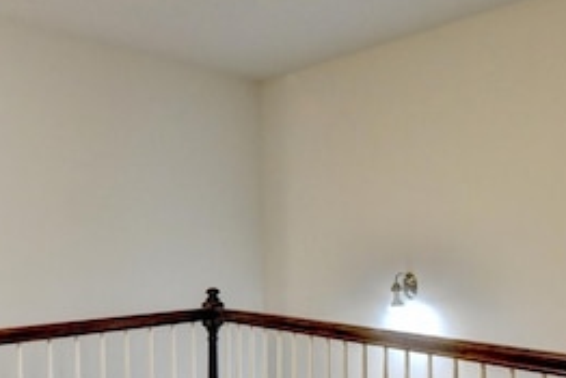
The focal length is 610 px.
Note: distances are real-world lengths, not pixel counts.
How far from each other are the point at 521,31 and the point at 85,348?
2.67 metres

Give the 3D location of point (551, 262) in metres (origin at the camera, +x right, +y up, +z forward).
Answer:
(1.16, -0.31, 2.45)

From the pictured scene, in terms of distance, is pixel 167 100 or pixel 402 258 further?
pixel 167 100

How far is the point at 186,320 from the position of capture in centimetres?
276

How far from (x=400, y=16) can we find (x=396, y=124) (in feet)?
1.84

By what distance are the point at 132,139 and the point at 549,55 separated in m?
2.28

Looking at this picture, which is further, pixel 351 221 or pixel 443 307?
pixel 351 221

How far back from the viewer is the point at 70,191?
3480 millimetres

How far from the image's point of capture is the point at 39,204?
3.39 metres

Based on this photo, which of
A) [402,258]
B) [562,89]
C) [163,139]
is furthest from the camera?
[163,139]

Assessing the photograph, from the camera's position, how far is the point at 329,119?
3711mm

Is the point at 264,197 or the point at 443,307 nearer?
the point at 443,307

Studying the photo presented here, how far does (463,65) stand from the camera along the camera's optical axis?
2931 millimetres

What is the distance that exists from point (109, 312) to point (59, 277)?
31 centimetres

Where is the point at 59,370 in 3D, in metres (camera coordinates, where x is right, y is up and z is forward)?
(-1.08, -0.92, 3.30)

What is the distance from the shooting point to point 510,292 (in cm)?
261

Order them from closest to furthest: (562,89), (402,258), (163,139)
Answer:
(562,89) < (402,258) < (163,139)

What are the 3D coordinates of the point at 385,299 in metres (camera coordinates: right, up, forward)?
(0.56, -0.60, 3.25)

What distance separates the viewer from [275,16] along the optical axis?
10.1ft

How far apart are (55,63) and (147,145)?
1.91 feet

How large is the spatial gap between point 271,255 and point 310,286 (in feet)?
1.40

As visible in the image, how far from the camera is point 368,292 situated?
3369 mm

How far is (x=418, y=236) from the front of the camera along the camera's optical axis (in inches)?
122
